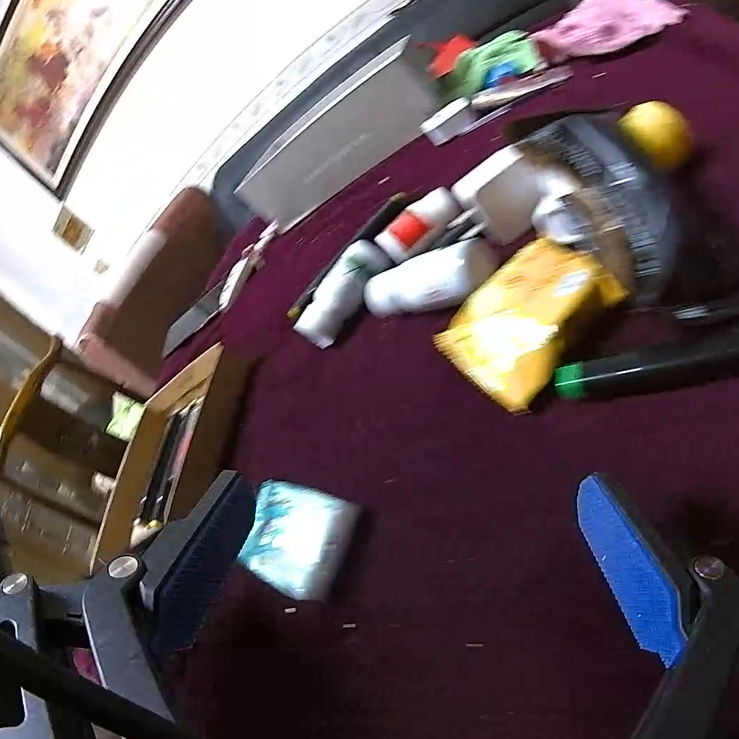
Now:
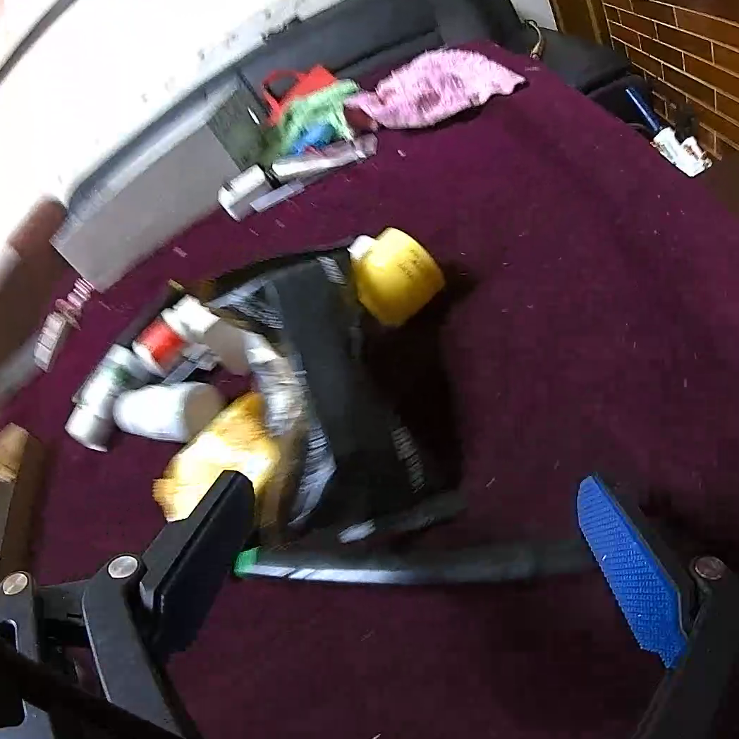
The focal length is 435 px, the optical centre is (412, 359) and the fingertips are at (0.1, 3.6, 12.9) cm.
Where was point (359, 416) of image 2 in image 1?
[685, 215]
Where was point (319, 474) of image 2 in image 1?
[659, 262]
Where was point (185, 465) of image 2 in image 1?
[478, 306]
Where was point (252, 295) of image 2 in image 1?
[552, 132]
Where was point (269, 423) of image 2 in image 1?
[577, 246]
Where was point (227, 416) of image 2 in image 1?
[512, 264]
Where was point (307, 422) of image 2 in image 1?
[626, 230]
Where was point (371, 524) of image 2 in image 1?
[703, 306]
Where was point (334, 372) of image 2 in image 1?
[652, 180]
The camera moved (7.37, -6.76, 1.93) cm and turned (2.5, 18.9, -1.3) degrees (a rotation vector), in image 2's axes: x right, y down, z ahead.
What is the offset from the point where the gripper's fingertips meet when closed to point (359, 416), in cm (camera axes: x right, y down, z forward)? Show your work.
In image 1: (685, 215)
Lens distortion: too large to triangulate
Estimated depth ≈ 14.7 cm
Right of the camera = (x − centre x) × depth ÷ focal length = (359 − 412) × 14.7 ÷ 435 = -1.8 cm
Down from the camera = (y − centre y) × depth ÷ focal length = (416 − 359) × 14.7 ÷ 435 = 1.9 cm
From the fingertips = (right, down, depth) − fingertips = (-1.8, 1.9, 14.7) − (0.1, 3.6, 12.9) = (-1.9, -1.7, 1.8) cm
Would closing now pinch that exact spot? no
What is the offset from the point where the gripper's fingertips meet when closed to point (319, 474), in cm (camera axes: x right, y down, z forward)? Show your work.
In image 1: (659, 262)
Lens distortion: too large to triangulate
Estimated depth ≈ 14.1 cm
Right of the camera ≈ -3.2 cm
Down from the camera ≈ 3.9 cm
From the fingertips = (right, down, depth) − fingertips = (-3.2, 3.9, 14.1) − (0.1, 3.6, 12.9) = (-3.3, 0.3, 1.2) cm
Would closing now pinch that exact spot? maybe
